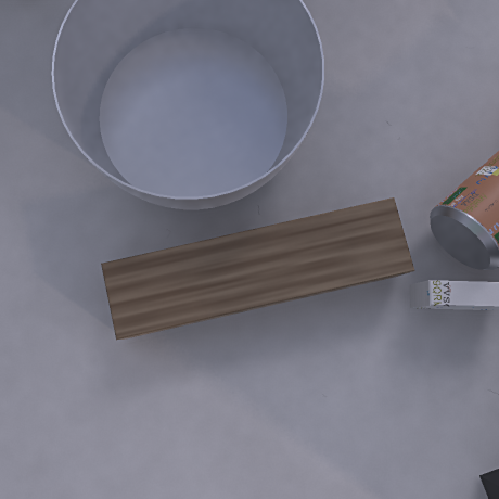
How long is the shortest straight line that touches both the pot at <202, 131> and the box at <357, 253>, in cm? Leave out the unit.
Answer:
1.9
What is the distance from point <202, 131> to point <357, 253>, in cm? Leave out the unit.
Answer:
13.7
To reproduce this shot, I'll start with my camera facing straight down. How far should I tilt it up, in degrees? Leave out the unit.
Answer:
10
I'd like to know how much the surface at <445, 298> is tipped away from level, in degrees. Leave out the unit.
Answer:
1
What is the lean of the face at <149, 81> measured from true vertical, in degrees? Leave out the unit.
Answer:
90
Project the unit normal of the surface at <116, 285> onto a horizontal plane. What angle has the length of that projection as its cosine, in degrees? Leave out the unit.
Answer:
90
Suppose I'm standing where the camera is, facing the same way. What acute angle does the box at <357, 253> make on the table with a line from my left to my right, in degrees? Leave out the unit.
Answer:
13
